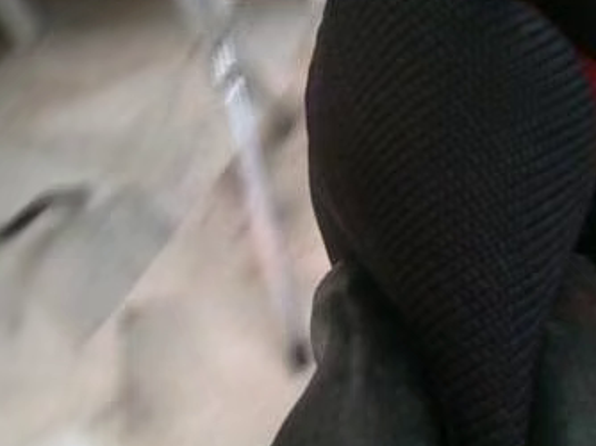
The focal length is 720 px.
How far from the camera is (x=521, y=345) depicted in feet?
0.20

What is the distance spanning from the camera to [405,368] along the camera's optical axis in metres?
0.06

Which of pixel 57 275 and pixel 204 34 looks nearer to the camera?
pixel 204 34

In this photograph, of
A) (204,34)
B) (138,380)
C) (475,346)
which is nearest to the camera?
(475,346)

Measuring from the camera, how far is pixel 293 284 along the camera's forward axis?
94.0 cm

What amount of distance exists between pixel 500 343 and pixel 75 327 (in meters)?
0.96

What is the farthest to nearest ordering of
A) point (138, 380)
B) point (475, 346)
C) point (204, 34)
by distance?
point (138, 380) → point (204, 34) → point (475, 346)

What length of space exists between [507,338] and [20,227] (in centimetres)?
96.7

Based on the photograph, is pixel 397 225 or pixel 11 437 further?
pixel 11 437

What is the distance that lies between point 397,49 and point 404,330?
26 mm

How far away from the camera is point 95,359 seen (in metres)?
0.93

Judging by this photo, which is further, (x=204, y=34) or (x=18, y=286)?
(x=18, y=286)

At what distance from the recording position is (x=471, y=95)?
0.203 ft

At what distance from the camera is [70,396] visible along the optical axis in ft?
2.97

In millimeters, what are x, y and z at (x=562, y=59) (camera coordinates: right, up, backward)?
(23, 14, -61)

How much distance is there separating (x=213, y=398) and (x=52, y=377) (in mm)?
214

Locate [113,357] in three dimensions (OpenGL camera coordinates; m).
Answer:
(-0.228, -0.171, -0.926)

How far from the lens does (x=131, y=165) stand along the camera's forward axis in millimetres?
1157

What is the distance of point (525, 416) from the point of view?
0.06 m

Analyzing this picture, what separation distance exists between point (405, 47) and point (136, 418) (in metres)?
0.86

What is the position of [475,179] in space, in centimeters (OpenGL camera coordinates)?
(1.6, 0.4, -6.2)

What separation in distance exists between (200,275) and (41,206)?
0.767 feet

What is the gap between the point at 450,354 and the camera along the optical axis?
0.204ft
